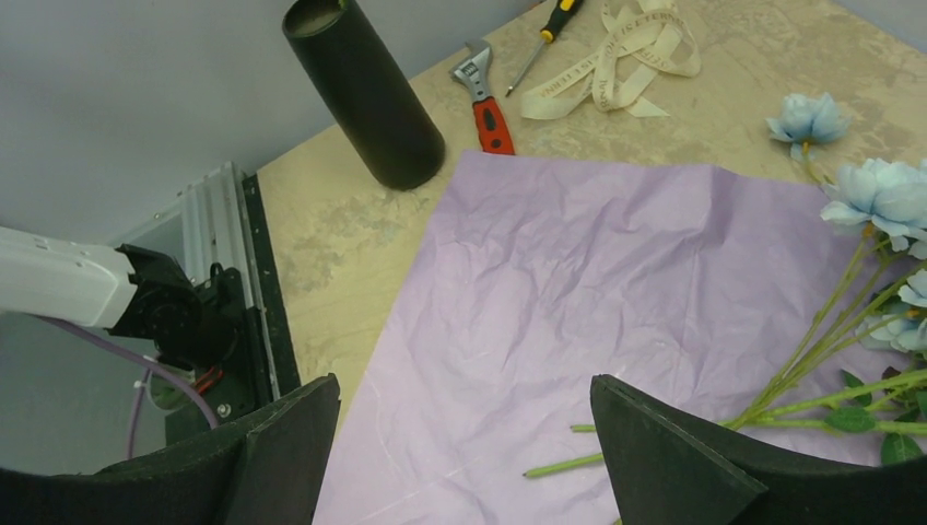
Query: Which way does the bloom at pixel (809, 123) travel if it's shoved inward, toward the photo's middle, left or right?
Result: left
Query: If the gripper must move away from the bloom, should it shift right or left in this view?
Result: left
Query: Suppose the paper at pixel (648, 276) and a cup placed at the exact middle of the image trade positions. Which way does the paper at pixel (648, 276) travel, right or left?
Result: left
